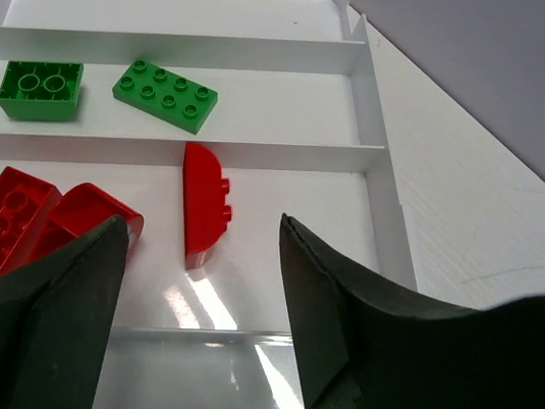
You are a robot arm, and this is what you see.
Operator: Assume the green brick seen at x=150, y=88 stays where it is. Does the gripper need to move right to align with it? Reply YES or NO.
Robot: NO
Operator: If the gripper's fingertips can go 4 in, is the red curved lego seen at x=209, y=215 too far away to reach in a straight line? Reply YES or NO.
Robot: NO
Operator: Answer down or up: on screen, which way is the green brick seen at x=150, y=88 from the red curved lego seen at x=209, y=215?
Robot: up
